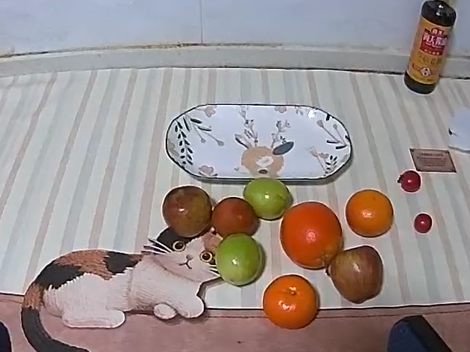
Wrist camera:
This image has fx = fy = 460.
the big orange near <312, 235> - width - 76 mm.
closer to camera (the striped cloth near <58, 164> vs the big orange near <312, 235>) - The big orange.
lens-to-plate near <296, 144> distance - 689 mm.
